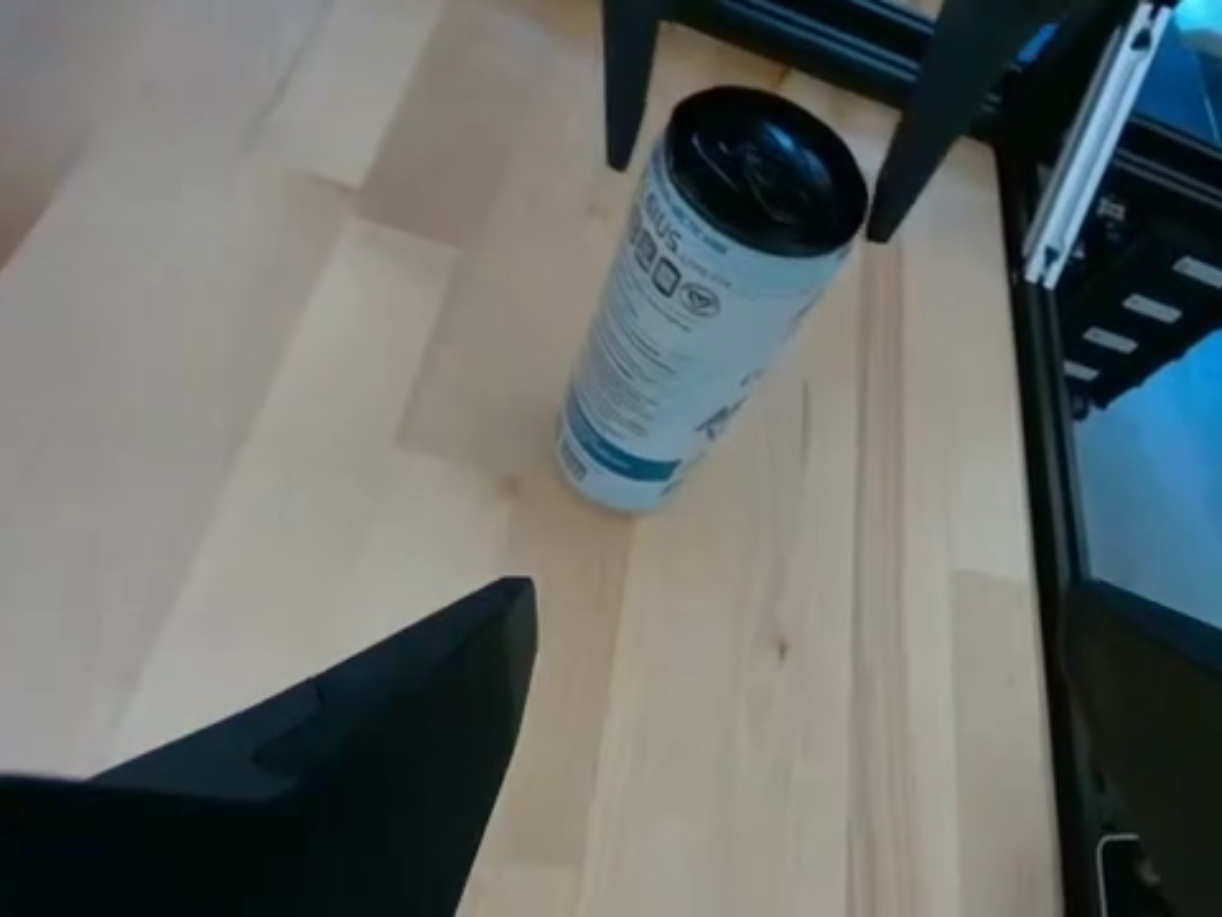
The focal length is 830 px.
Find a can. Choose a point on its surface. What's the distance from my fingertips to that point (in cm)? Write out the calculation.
Where the fingertips would meet: pixel (796, 611), depth ~ 11.0 cm
Can: pixel (709, 294), depth ~ 21.0 cm
Ahead = object depth - fingertip depth = 21.0 - 11.0 = 10.0 cm
Right of the fingertips ~ -1.3 cm
Down from the fingertips ~ -6.3 cm
Straight-line distance = sqrt(ahead**2 + right**2 + down**2) = sqrt(10.0**2 + (-1.3)**2 + (-6.3)**2) = 11.9 cm
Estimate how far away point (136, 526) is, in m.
0.263
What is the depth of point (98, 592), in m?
0.252
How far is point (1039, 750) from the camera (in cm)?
34.1
